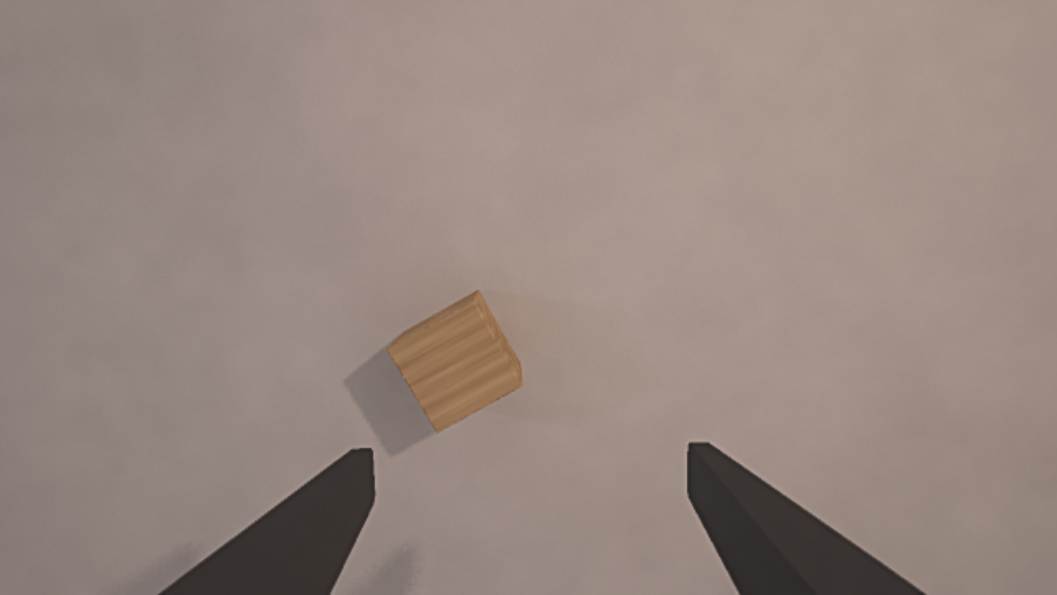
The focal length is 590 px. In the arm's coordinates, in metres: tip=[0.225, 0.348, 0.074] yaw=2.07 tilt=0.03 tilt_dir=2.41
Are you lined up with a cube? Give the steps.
Cube: at (456, 361)
Spot straight below the gripper: (519, 352)
Gap right in the picture ≈ -0.024 m
Gap up in the picture ≈ 0.005 m
Picture right, in the arm's axes = (cos(yaw), sin(yaw)) = (cos(2.07), sin(2.07)) = (-0.479, 0.878)
Picture up, in the arm's axes = (-sin(yaw), cos(yaw)) = (-0.878, -0.479)
Move = gap right × picture right + gap up × picture up = -0.024 × (-0.479, 0.878) + 0.005 × (-0.878, -0.479) = (0.007, -0.023) m
Target = tip + move = (0.225, 0.348) + (0.007, -0.023) = (0.232, 0.325) m
Length of the move = √(0.007² + (-0.023)²) = 0.024 m
Lined up (within 0.02 m)? 0.024 ≥ 0.02, so no
